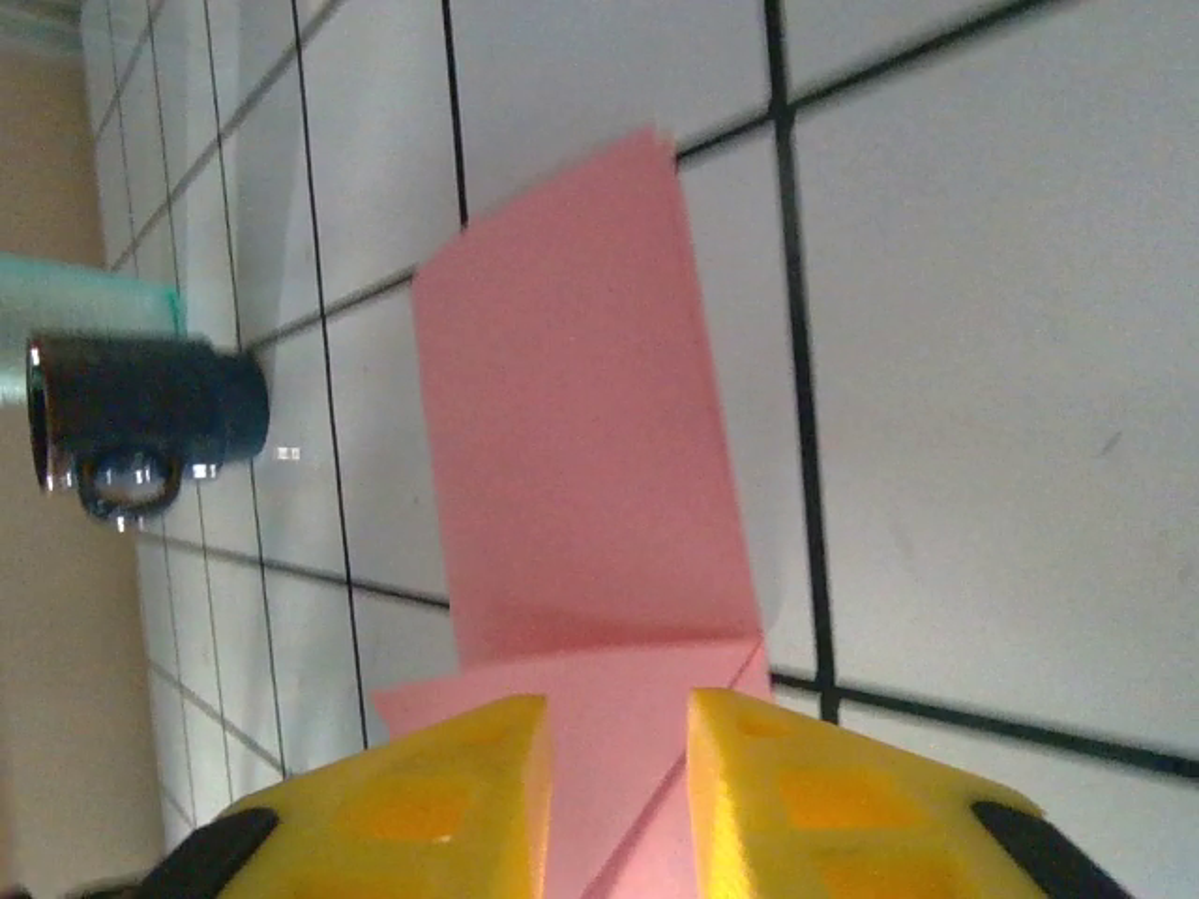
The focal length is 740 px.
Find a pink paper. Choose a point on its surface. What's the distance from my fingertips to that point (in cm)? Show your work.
Where the fingertips would meet: at (615, 730), depth ≈ 9.3 cm
Pink paper: at (589, 514), depth ≈ 17.2 cm
Forward = object depth - fingertip depth = 17.2 - 9.3 = 7.9 cm
Right of the fingertips ≈ -0.4 cm
Down from the fingertips ≈ -2.1 cm
Distance = sqrt(forward^2 + right^2 + down^2) = sqrt(7.9^2 + (-0.4)^2 + (-2.1)^2) = 8.2 cm
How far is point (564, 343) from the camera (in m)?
0.173
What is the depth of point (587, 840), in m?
0.184
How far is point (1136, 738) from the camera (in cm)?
9.6
